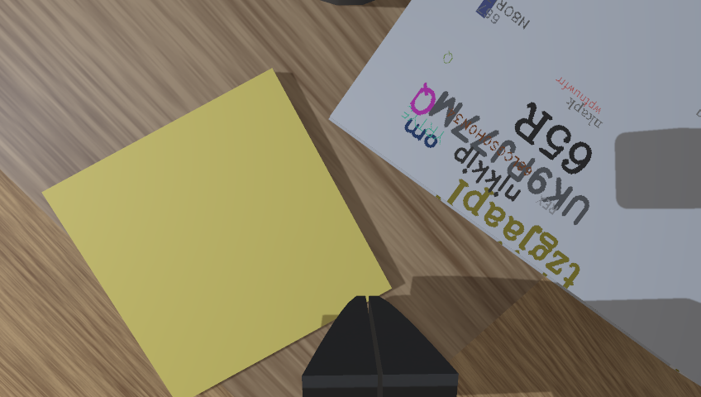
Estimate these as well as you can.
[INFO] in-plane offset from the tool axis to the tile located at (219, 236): Left 5.0 cm and up 1.4 cm
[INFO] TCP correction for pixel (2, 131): Left 12.3 cm and up 4.9 cm
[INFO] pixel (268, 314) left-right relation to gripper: Left
